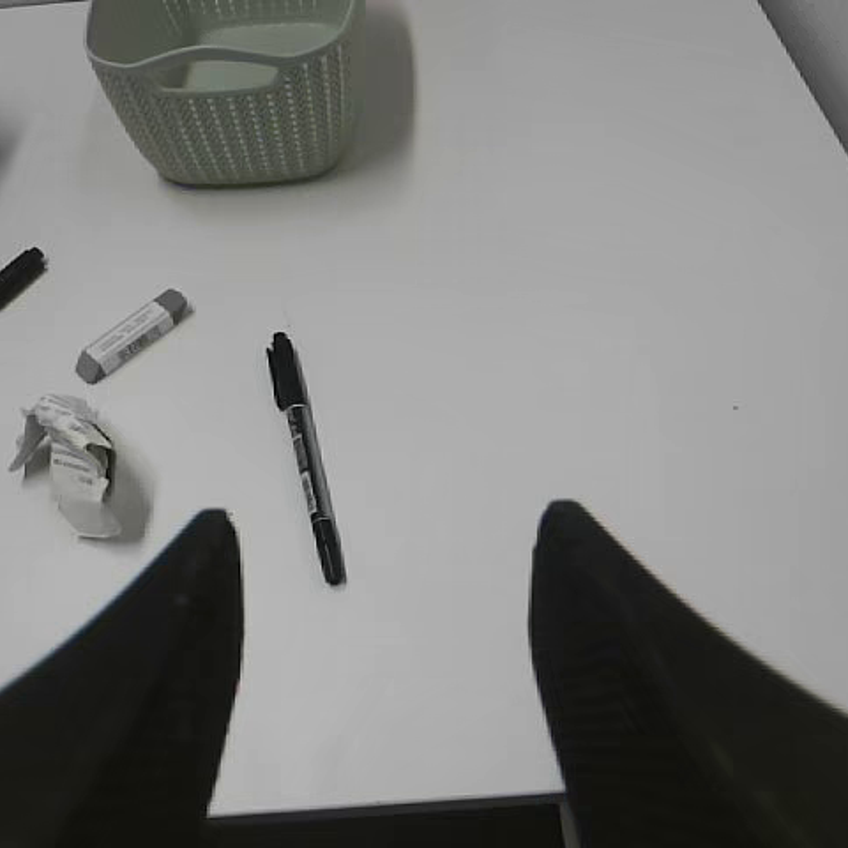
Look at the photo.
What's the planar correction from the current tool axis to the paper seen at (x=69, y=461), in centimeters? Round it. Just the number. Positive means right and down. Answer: [-13, 11]
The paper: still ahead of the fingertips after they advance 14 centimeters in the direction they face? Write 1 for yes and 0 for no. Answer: 1
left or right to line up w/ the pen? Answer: left
